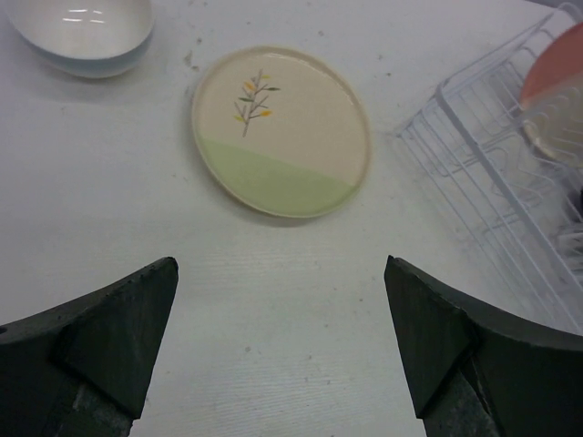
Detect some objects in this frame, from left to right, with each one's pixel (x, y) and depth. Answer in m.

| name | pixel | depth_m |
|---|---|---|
| white bowl | [86, 38] | 0.366 |
| beige and green plate | [278, 128] | 0.402 |
| white dish rack | [520, 205] | 0.350 |

